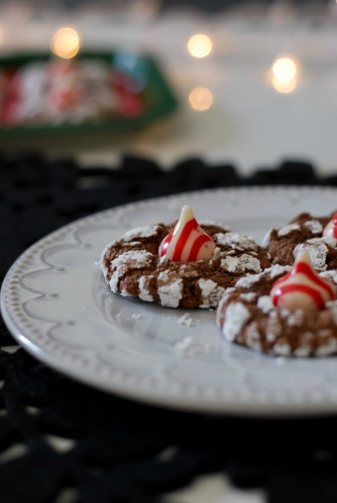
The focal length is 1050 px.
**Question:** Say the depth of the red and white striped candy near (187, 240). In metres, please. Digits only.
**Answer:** 0.398

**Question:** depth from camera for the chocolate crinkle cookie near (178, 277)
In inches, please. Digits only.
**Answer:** 15.4

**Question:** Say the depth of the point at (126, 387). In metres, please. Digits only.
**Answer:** 0.344

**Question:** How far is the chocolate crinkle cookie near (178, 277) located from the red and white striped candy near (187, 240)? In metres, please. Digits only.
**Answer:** 0.016

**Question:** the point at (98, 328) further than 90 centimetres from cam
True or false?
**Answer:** false

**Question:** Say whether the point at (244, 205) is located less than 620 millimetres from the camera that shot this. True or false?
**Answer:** true

